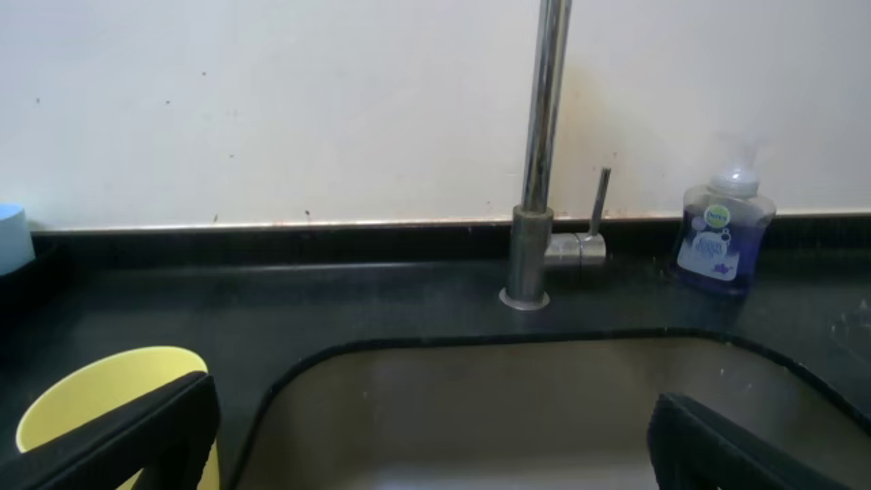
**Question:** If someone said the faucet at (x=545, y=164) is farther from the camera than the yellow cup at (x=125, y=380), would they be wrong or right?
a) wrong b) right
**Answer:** b

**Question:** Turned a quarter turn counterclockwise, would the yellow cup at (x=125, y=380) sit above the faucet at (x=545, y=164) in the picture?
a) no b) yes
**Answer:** a

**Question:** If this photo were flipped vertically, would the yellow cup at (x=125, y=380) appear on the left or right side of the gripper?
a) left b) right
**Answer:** a

